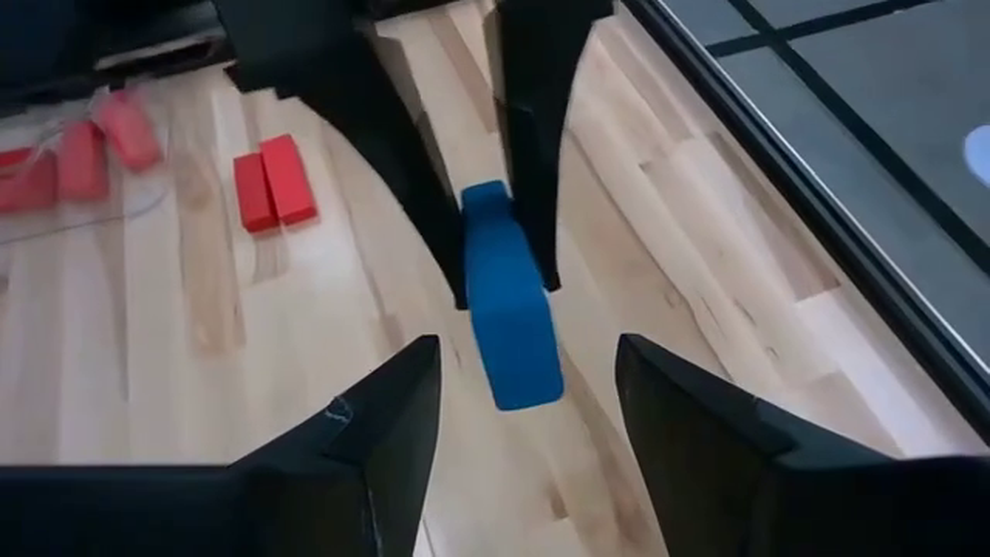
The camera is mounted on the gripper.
Question: Along the viewing direction, how far away is the blue block at pixel x=506, y=296 in cm? Leave out the unit.
Answer: 9.9

Question: wrist cam: the blue block at pixel x=506, y=296 above or below the jaws' center line, how far
Give it in cm.
Answer: up: 1.7

Question: What is the lateral distance, with direction, from the gripper tips to the blue block at pixel x=506, y=296 in cm?
Answer: left: 0.8

